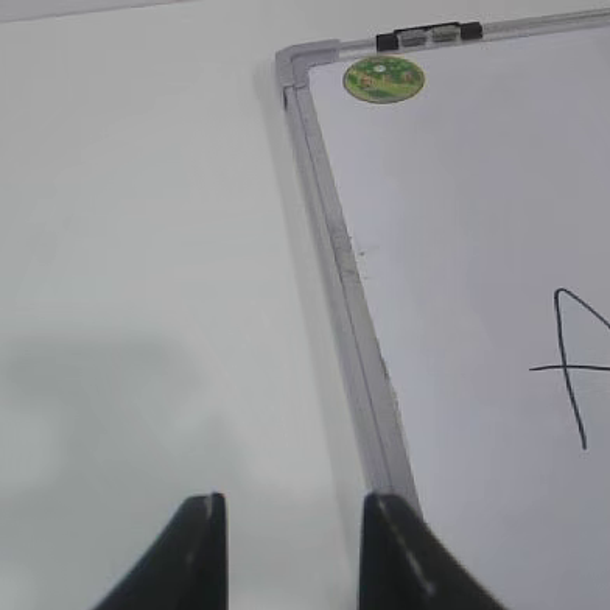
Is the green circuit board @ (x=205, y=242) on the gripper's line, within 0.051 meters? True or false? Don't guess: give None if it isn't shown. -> None
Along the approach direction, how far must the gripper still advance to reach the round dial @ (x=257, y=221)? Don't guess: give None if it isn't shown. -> None
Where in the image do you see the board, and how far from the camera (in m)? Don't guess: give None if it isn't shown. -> (x=467, y=234), 0.396 meters
